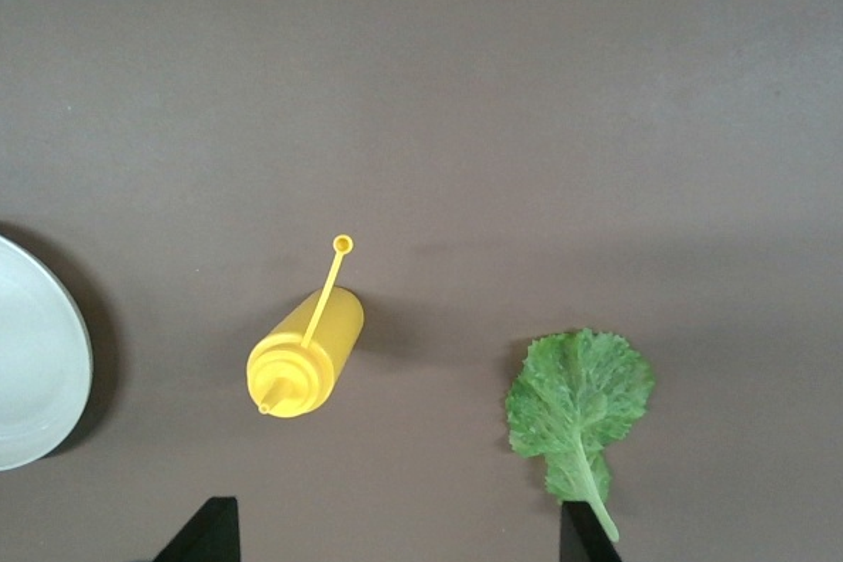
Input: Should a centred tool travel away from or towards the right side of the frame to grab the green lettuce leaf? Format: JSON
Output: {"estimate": "towards"}
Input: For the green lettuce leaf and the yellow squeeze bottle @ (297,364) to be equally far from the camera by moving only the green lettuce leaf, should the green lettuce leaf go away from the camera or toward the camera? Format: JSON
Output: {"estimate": "toward the camera"}
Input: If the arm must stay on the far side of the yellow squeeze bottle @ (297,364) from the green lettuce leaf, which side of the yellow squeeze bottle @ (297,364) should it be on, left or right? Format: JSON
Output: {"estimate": "left"}
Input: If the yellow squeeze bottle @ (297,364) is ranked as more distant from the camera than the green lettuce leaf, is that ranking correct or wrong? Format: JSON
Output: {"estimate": "wrong"}
